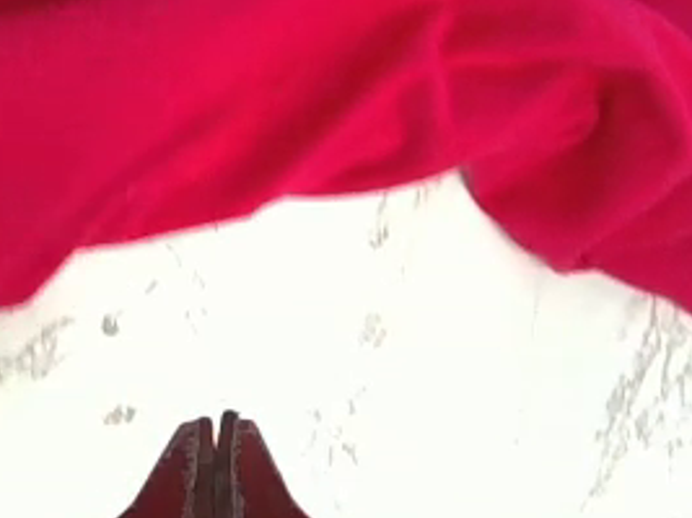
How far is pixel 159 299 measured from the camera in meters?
0.278

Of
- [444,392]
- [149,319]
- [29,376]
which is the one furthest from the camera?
[444,392]

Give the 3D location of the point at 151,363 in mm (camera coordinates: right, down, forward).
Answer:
(-54, 29, 279)

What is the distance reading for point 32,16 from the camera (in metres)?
0.233

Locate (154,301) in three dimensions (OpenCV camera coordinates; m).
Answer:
(-0.053, 0.012, 0.277)

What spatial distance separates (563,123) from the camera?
1.071 feet

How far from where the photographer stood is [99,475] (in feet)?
0.888

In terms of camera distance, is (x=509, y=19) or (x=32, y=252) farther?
(x=509, y=19)

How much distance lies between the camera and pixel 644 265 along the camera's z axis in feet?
1.343

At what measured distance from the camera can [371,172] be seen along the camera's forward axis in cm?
29.9

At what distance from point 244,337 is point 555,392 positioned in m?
0.148

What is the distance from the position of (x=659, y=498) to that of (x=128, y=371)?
10.67 inches

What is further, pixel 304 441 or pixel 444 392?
pixel 444 392

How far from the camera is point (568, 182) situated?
1.140 ft

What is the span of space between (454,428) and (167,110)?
0.169 metres

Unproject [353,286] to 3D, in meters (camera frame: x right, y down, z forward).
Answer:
(0.002, 0.009, 0.324)

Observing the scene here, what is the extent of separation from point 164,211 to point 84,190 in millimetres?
35

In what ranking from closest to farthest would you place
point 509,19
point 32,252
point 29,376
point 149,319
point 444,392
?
point 32,252, point 29,376, point 149,319, point 509,19, point 444,392

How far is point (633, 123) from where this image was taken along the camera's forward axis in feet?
1.095

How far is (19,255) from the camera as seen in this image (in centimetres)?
23.2

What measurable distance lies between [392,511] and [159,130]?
0.164 metres

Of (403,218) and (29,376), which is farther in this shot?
(403,218)

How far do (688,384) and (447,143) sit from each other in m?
0.210
